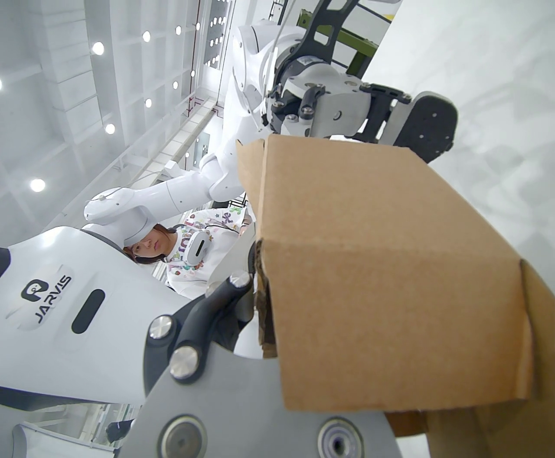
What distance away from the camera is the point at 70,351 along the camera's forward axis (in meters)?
0.27

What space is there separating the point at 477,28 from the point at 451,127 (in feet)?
0.63

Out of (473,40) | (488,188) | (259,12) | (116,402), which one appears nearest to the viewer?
(488,188)

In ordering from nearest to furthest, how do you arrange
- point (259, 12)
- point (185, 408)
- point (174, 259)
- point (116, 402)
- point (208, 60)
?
point (185, 408)
point (116, 402)
point (174, 259)
point (259, 12)
point (208, 60)

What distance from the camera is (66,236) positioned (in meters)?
0.36

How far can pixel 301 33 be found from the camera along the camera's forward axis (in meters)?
0.21

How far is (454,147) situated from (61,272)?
557 mm

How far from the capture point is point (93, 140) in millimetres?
4076

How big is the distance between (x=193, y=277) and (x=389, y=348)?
36.45 inches

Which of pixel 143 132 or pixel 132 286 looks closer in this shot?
pixel 132 286

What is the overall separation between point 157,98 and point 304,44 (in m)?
6.28

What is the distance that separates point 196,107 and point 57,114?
3.40m

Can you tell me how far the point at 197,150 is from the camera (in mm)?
5862

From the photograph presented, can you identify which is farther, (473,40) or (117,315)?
(117,315)

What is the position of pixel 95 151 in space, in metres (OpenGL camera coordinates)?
(-3.740, 1.288, -4.168)

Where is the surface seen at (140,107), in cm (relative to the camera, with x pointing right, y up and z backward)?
(-308.6, 246.0, -468.9)

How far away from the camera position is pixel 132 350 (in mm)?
323

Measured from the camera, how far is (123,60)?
12.666 feet

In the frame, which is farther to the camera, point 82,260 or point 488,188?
point 82,260

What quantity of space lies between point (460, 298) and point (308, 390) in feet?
0.15

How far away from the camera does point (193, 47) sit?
548.4cm

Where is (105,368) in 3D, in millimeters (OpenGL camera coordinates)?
(-262, -243, -293)

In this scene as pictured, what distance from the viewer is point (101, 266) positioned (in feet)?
1.14
